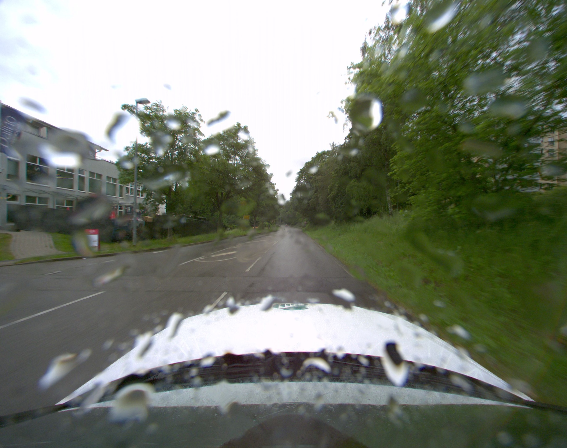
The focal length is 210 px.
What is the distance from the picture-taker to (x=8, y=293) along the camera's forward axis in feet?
15.7

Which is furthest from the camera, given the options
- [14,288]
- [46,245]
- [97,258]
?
[46,245]

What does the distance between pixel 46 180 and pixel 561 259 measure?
108 feet

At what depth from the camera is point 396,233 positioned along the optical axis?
11.5 metres

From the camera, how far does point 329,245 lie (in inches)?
552

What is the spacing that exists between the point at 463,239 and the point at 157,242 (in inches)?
676

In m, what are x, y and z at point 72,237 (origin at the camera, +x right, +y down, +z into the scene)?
(-15.53, 1.02, 15.31)

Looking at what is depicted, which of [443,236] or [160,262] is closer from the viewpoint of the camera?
[443,236]

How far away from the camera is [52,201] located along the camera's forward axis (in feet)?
67.6

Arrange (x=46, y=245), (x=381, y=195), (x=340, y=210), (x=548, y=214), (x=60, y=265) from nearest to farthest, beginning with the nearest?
(x=548, y=214)
(x=60, y=265)
(x=46, y=245)
(x=381, y=195)
(x=340, y=210)

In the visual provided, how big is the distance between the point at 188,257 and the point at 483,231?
11.4 meters

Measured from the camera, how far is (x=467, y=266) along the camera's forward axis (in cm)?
575

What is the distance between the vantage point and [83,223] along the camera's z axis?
52.0ft

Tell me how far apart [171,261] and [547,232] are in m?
11.7

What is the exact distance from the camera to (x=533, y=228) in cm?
539

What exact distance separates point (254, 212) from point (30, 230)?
3287 cm

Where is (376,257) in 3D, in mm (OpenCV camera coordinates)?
(3991, 1549, 9496)

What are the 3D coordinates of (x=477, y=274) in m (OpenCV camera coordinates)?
(4.67, 1.26, 5.21)

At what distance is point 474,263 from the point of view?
548cm

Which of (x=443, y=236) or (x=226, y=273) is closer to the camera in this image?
(x=226, y=273)

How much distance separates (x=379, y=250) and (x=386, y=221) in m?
5.22

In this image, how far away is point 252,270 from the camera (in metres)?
6.93

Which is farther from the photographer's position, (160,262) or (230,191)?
(230,191)
